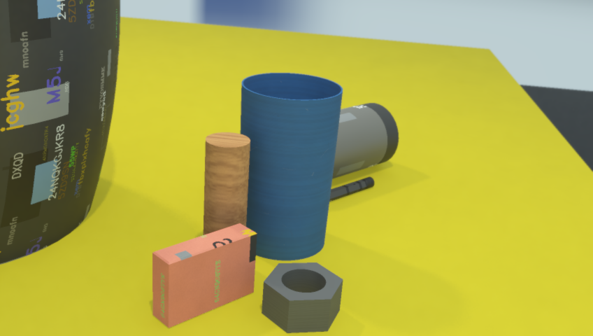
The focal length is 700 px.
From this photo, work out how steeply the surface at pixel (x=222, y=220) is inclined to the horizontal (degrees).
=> 90 deg.
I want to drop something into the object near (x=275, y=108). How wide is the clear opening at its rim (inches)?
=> 2.4 inches.
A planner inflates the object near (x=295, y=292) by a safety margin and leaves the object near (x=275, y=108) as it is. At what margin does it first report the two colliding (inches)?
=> 1.5 inches.
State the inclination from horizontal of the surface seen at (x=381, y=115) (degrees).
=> 34 deg.
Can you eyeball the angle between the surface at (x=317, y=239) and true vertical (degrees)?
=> 2 deg.
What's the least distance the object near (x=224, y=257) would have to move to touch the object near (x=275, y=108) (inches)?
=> 1.3 inches.
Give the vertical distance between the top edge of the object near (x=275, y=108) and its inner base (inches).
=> 4.1 inches.
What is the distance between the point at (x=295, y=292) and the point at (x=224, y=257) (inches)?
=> 1.7 inches.
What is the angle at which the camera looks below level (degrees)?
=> 22 deg.
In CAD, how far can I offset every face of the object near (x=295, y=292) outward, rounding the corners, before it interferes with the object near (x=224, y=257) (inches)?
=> 0.5 inches.
